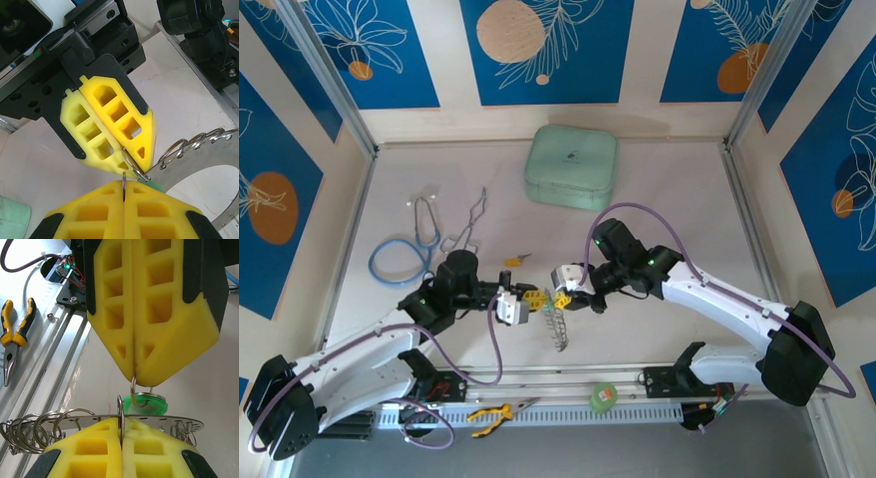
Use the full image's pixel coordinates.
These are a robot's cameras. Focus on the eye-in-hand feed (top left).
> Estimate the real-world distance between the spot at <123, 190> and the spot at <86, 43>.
3.0 inches
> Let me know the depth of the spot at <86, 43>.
4.2 inches
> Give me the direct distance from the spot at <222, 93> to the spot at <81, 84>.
11.6 inches
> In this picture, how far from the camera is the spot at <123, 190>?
3.2 inches
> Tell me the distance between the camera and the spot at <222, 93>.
12.9 inches
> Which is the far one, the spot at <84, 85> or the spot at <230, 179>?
the spot at <230, 179>
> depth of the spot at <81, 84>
4.2 inches
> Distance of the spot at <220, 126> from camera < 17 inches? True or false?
true
